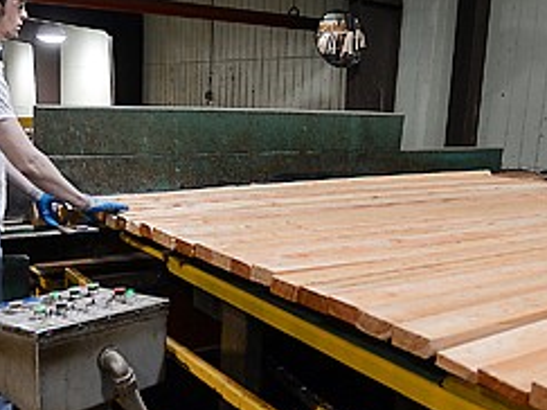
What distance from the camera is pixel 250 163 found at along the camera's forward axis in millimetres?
3969

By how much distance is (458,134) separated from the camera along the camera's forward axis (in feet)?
22.7

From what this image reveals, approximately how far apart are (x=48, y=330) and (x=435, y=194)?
6.58ft

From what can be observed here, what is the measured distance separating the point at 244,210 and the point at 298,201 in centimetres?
34

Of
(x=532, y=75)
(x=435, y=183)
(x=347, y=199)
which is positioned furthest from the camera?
(x=532, y=75)

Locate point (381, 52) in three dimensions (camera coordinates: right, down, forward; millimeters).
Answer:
(1082, -1530, 7007)

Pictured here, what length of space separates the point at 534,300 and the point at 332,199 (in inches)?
57.3

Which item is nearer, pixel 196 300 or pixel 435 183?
pixel 196 300

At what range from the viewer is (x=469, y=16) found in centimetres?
676

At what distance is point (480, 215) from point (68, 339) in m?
1.64

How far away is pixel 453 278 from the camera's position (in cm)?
167

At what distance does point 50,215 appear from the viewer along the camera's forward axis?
269 centimetres

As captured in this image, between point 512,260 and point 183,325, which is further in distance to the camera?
point 183,325

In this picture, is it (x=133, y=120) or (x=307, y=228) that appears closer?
(x=307, y=228)

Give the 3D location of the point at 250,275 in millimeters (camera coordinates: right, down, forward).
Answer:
(-59, 180, 1692)

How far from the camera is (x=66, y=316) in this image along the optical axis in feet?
5.99

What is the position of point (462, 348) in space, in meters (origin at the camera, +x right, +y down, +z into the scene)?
(0.34, 0.26, 1.22)

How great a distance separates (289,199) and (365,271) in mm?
1198

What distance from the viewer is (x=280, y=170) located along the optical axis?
4121 mm

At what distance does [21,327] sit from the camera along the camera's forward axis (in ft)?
5.64

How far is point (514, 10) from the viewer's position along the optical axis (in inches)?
261

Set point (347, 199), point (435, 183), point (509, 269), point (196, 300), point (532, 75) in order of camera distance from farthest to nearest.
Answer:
point (532, 75)
point (435, 183)
point (347, 199)
point (196, 300)
point (509, 269)

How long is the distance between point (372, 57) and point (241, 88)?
4.06 metres
